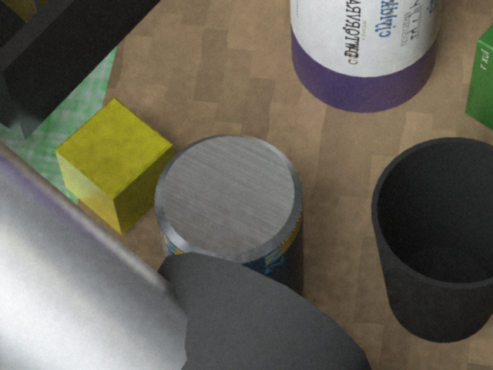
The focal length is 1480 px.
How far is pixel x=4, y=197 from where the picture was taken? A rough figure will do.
561 millimetres.
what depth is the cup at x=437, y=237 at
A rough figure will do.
827 millimetres.
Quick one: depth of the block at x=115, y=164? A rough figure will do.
819 millimetres.
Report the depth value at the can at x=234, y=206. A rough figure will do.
733 millimetres.
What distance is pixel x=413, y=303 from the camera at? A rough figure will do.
763 millimetres.
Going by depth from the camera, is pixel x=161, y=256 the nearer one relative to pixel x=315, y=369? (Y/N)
N.
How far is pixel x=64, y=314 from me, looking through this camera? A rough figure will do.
560 millimetres.
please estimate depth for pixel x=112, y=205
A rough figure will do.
820 millimetres.
